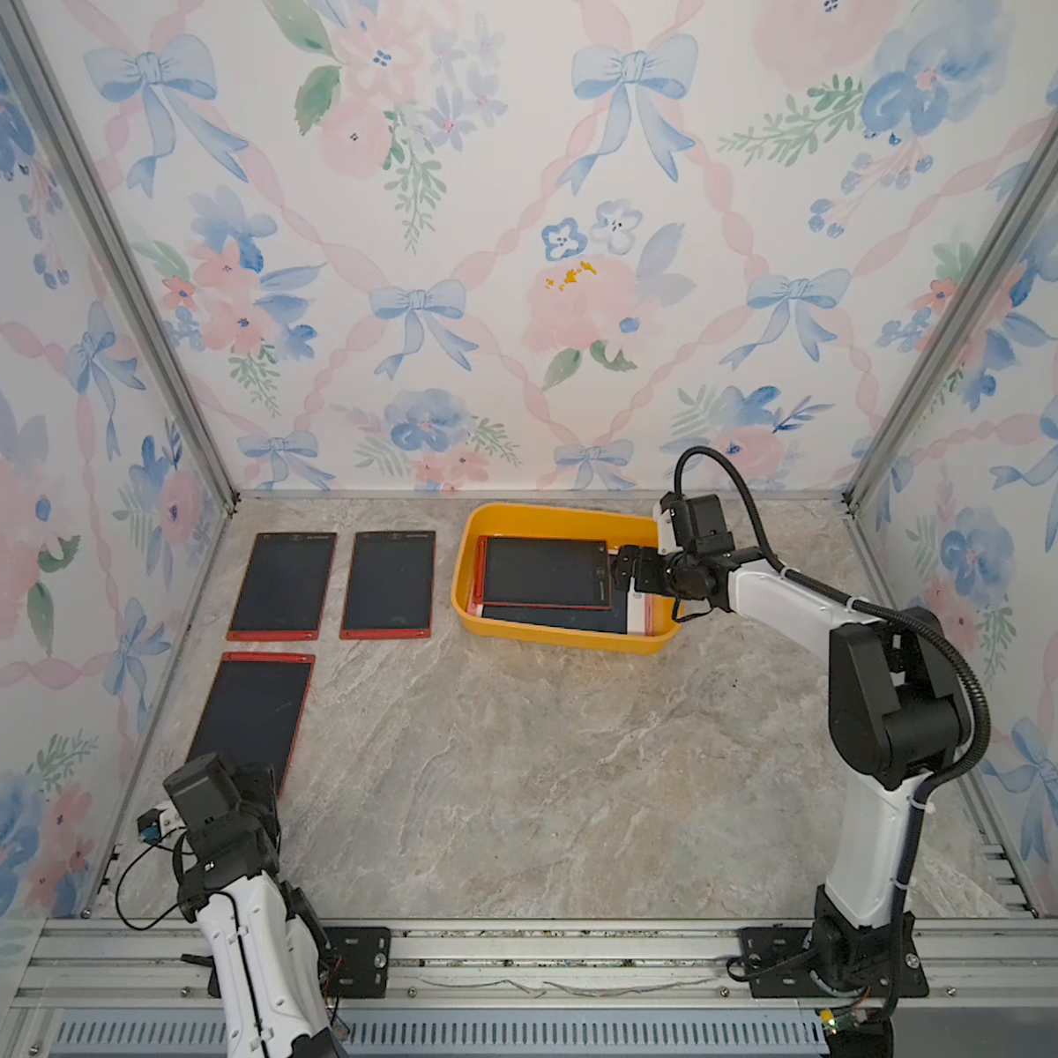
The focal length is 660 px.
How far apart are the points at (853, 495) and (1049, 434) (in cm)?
41.1
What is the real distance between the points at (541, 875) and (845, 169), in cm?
97.5
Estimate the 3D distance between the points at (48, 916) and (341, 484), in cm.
77.5
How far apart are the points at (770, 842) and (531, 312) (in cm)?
80.9
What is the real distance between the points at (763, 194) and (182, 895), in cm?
104.0
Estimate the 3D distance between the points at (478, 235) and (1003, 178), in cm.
67.7
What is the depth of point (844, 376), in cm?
106.8
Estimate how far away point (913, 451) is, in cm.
110.7
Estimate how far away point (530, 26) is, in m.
0.733
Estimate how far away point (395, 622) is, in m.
1.060
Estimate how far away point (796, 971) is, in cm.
75.1
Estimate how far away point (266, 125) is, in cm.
80.6
